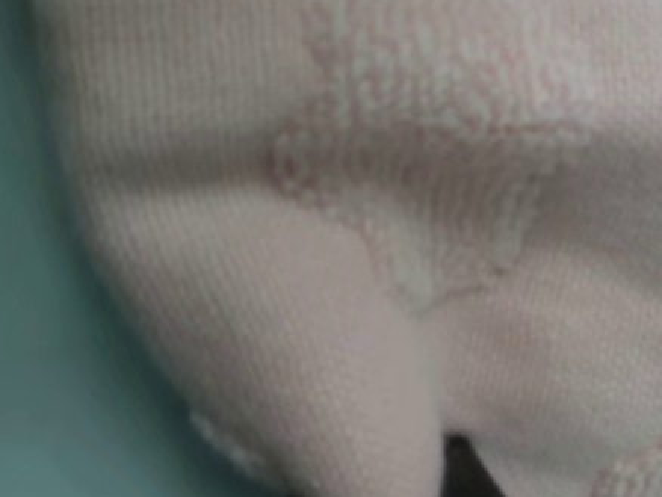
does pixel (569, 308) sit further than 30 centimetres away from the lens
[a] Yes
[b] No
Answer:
[b]
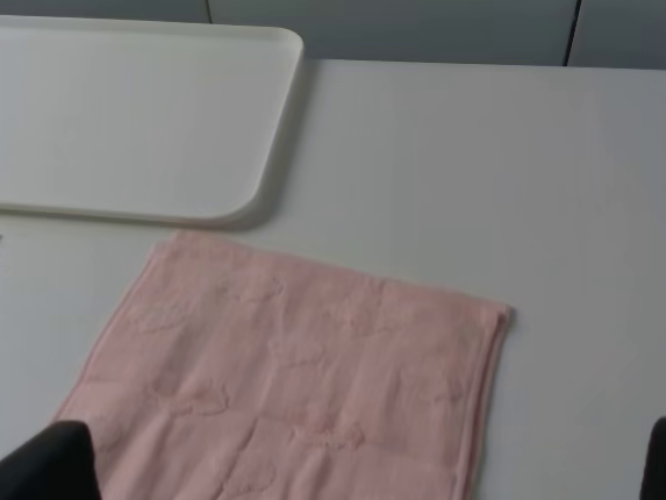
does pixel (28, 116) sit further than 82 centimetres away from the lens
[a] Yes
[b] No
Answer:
[b]
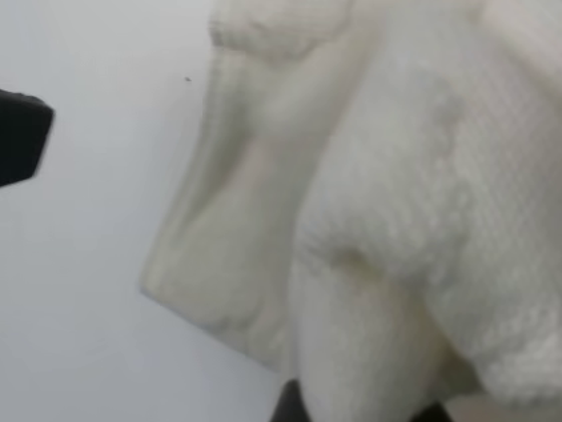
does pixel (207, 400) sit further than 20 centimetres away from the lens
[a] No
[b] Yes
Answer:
[b]
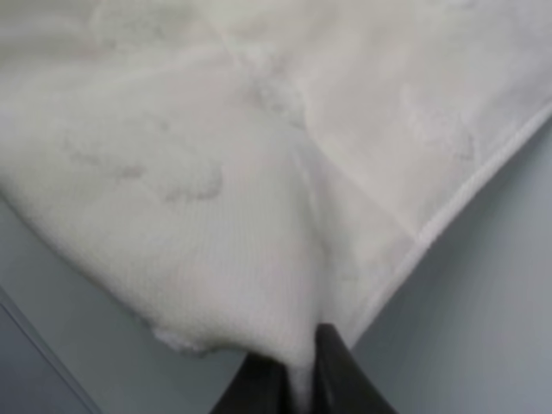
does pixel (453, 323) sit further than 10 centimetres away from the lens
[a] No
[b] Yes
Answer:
[b]
